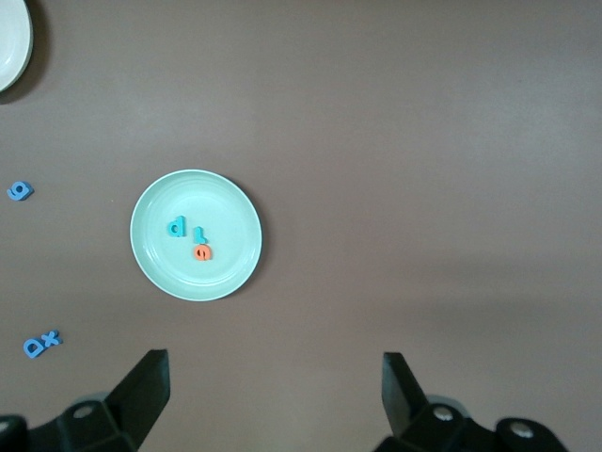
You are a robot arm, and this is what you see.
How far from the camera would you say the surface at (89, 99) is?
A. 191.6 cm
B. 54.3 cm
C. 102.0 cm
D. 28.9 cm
B.
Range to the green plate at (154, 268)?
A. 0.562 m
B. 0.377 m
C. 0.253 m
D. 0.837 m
A.
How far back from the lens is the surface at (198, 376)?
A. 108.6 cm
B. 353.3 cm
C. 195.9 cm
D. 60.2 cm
D.
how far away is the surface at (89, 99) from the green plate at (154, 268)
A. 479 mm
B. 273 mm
B.
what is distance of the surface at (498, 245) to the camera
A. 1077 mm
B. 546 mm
B.
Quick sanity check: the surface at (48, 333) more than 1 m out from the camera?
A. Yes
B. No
B.
